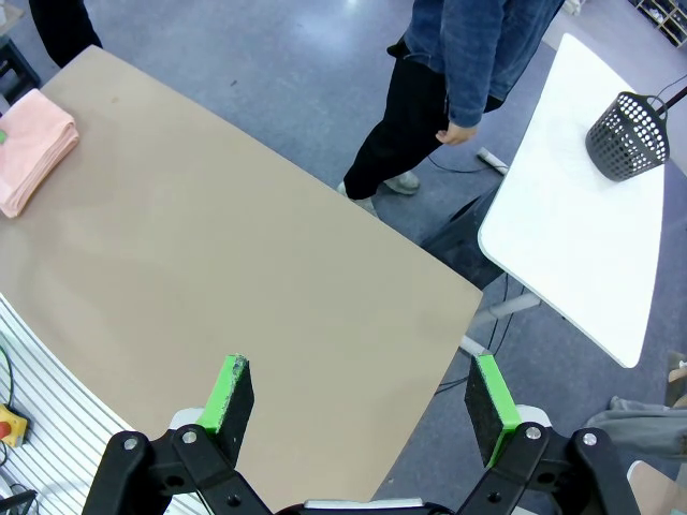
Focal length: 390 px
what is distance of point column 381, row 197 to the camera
72.9 in
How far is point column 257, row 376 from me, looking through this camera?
25.6 in
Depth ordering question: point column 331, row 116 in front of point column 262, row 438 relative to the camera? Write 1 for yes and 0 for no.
0
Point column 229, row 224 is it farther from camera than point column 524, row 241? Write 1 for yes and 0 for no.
0
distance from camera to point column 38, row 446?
24.6 in
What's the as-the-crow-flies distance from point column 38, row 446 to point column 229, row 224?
27.9 in
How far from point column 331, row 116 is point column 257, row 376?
62.3 in
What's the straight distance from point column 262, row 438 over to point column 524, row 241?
27.9 in
